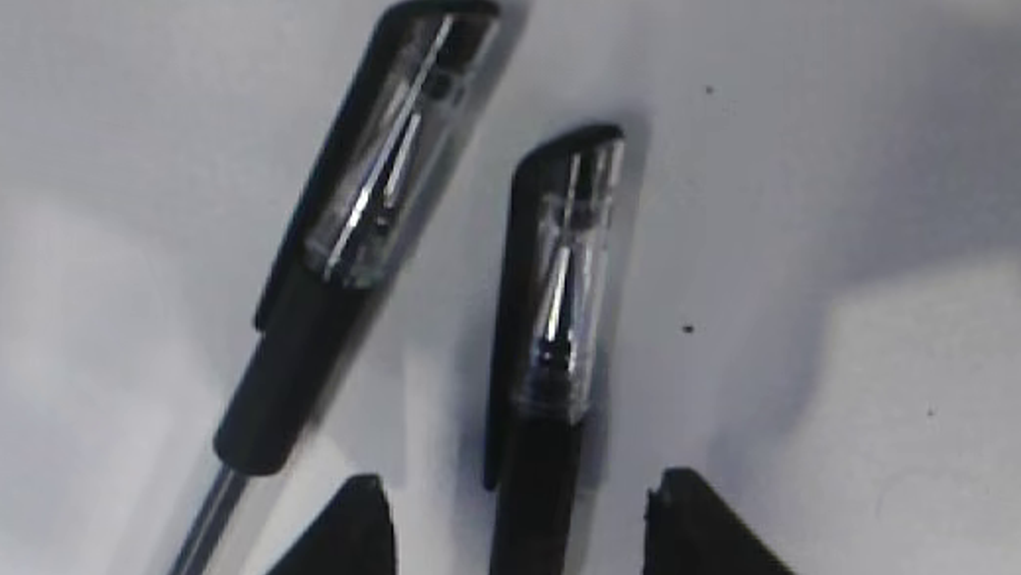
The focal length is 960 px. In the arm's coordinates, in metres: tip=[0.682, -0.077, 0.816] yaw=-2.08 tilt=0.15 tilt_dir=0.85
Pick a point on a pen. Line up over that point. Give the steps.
Pen: pixel (567, 178)
Spot straight below the gripper: (518, 476)
Gap right in the picture ≈ 0.005 m
Gap up in the picture ≈ 0.040 m
Picture right, in the arm's axes = (cos(yaw), sin(yaw)) = (cos(-2.08), sin(-2.08)) = (-0.487, -0.873)
Picture up, in the arm's axes = (-sin(yaw), cos(yaw)) = (0.873, -0.487)
Move = gap right * picture right + gap up * picture up = 0.005 * (-0.487, -0.873) + 0.040 * (0.873, -0.487) = (0.032, -0.024) m
Target = tip + move = (0.682, -0.077) + (0.032, -0.024) = (0.714, -0.101) m
Length of the move = sqrt(0.032^2 + (-0.024)^2) = 0.040 m
Lined up before the move (within 0.02 m)? 0.040 >= 0.02, so no
